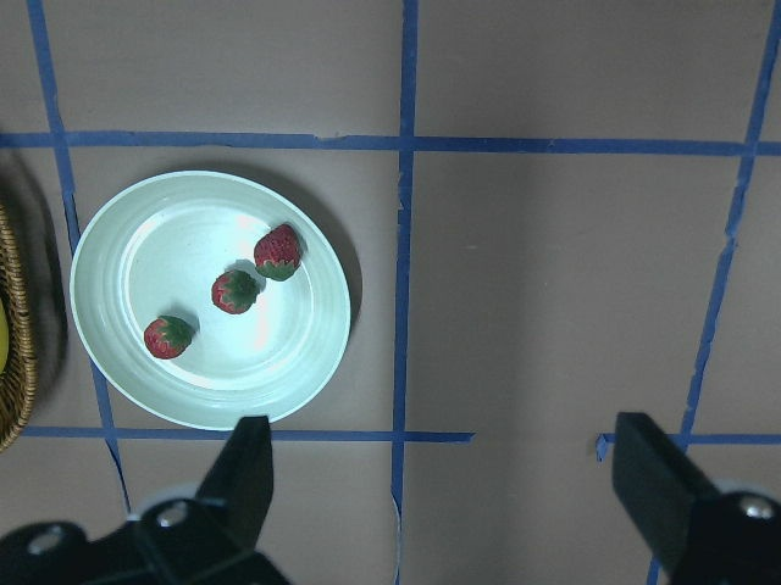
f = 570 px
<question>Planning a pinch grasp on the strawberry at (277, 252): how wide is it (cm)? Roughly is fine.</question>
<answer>3 cm</answer>
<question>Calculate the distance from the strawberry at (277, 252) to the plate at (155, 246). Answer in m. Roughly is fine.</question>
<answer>0.10 m</answer>
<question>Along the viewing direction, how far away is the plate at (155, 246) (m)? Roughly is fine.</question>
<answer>0.41 m</answer>
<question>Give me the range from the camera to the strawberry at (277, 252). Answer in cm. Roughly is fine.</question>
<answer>38 cm</answer>
